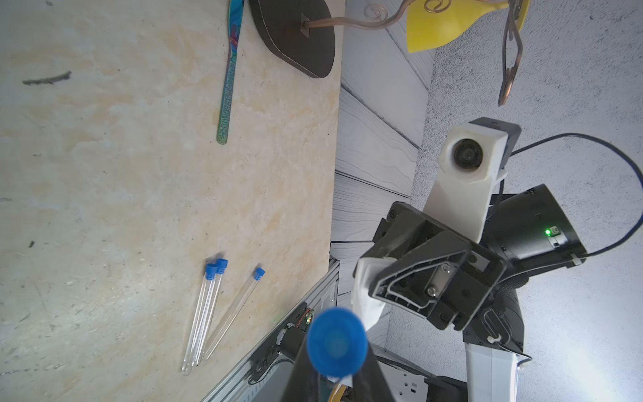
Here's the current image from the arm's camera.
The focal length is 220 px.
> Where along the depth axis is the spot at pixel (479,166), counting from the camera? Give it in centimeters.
14.2
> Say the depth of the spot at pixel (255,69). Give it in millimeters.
336
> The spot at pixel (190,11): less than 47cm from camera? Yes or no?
Yes
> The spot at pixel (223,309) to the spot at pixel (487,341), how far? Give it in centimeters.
37.8
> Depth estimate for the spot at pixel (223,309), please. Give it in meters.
0.385
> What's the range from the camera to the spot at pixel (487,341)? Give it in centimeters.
23.3
